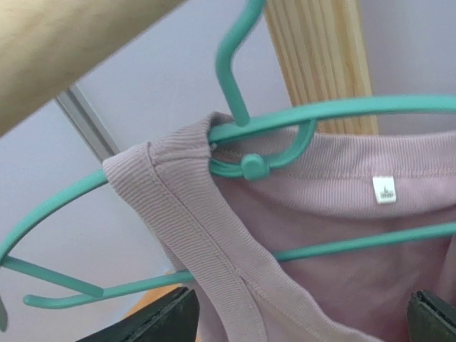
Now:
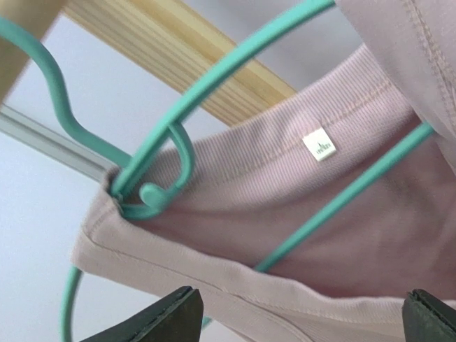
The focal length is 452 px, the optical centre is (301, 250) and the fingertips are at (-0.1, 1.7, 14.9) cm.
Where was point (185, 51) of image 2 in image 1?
[334, 49]
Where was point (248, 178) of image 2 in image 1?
[312, 184]
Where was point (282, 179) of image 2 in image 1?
[338, 200]
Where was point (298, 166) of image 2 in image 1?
[356, 196]
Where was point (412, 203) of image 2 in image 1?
[390, 258]
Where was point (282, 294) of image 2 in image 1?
[288, 297]
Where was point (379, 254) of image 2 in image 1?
[344, 286]
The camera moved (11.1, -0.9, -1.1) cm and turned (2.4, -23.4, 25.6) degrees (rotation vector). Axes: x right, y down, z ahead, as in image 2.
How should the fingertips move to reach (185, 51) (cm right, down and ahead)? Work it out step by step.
In image 1: (334, 49)
Lens distortion: small
Without the rotation = (334, 49) rotated by (-2.4, 23.4, -25.6) degrees = (430, 20)
Parallax in x = 430 - 185 = 245 px
Pixels from centre = 430 - 301 = 129 px
Depth = (focal length * move right - pixels from centre * move ahead) / parallax = (452 * 11.1 - 129 * (-1.1)) / 245 = (5017.2 - (-141.9)) / 245 = 5159.1 / 245 = 21.1 cm
Right of the camera = (x - centre x) * depth / focal length = (185 - 301) * 21.1 / 452 = -5.4 cm
Down from the camera = (y - centre y) * depth / focal length = (51 - 250) * 21.1 / 452 = -9.3 cm
From the fingertips = (right, down, depth) - fingertips = (-5.4, -9.3, 21.1) - (-0.1, 1.7, 14.9) = (-5.3, -11.0, 6.2) cm
Between the fingers? no
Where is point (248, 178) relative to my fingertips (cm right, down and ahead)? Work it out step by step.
In image 1: (312, 184)
Lens distortion: small
Without the rotation = (312, 184) rotated by (-2.4, 23.4, -25.6) degrees = (473, 157)
Parallax in x = 473 - 248 = 225 px
Pixels from centre = 473 - 301 = 172 px
Depth = (focal length * move right - pixels from centre * move ahead) / parallax = (452 * 11.1 - 172 * (-1.1)) / 225 = (5017.2 - (-189.2)) / 225 = 5206.4 / 225 = 23.1 cm
Right of the camera = (x - centre x) * depth / focal length = (248 - 301) * 23.1 / 452 = -2.7 cm
Down from the camera = (y - centre y) * depth / focal length = (178 - 250) * 23.1 / 452 = -3.7 cm
From the fingertips = (right, down, depth) - fingertips = (-2.7, -3.7, 23.1) - (-0.1, 1.7, 14.9) = (-2.6, -5.4, 8.2) cm
Between the fingers? no
